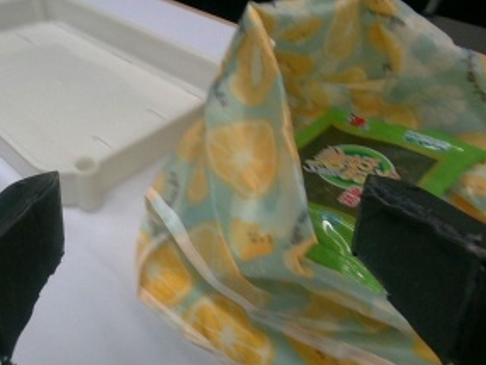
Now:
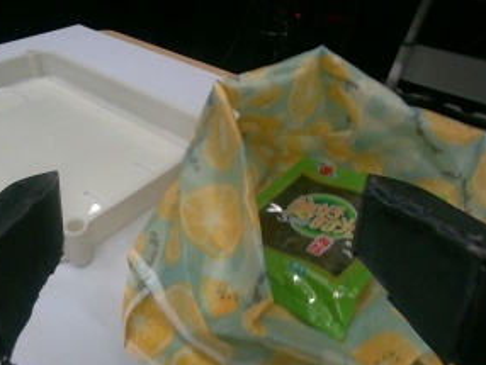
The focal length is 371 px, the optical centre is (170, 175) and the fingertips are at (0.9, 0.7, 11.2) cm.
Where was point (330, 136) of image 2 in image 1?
[362, 86]
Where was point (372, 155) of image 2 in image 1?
[409, 107]
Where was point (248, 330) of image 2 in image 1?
[293, 269]
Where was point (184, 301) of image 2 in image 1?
[212, 241]
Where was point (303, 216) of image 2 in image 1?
[333, 167]
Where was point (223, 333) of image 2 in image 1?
[259, 275]
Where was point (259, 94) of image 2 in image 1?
[295, 24]
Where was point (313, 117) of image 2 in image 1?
[348, 62]
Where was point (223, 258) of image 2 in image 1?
[254, 199]
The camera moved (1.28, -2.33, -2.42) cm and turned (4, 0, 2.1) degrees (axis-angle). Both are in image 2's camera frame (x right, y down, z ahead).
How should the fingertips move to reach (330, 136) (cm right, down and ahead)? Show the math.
Match in image 1: (362, 86)
Lens distortion: small
With the camera's turn undone = (362, 86) rotated by (-4, 0, -2.1) degrees = (356, 106)
Shift in y = 106 - 136 = -30 px
Pixels from centre = 106 - 175 = -69 px
Depth = (focal length × move down - pixels from centre × move ahead) / shift = (371 × (-2.33) - (-69) × (-2.42)) / (-30) = (-864.43 - 166.98) / (-30) = -1031.41 / (-30) = 34.4 cm
Right of the camera = (x - centre x) × depth / focal length = (330 - 170) × 34.4 / 371 = 14.8 cm
Down from the camera = (y - centre y) × depth / focal length = (136 - 175) × 34.4 / 371 = -3.6 cm
From the fingertips = (right, down, depth) - fingertips = (14.8, -3.6, 34.4) - (0.9, 0.7, 11.2) = (13.9, -4.3, 23.2) cm
If I closed now, would that point be between the fingertips? no
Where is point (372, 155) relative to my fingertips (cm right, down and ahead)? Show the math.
Match in image 1: (409, 107)
Lens distortion: small
With the camera's turn undone = (409, 107) rotated by (-4, 0, -2.1) degrees = (404, 125)
Shift in x = 404 - 372 = 32 px
Pixels from centre = 404 - 170 = 234 px
Depth = (focal length × move right - pixels from centre × move ahead) / shift = (371 × 1.28 - 234 × (-2.42)) / 32 = (474.88 - (-566.28)) / 32 = 1041.16 / 32 = 32.5 cm
Right of the camera = (x - centre x) × depth / focal length = (372 - 170) × 32.5 / 371 = 17.7 cm
Down from the camera = (y - centre y) × depth / focal length = (155 - 175) × 32.5 / 371 = -1.8 cm
From the fingertips = (right, down, depth) - fingertips = (17.7, -1.8, 32.5) - (0.9, 0.7, 11.2) = (16.8, -2.5, 21.3) cm
If I closed now, would that point be between the fingertips? no
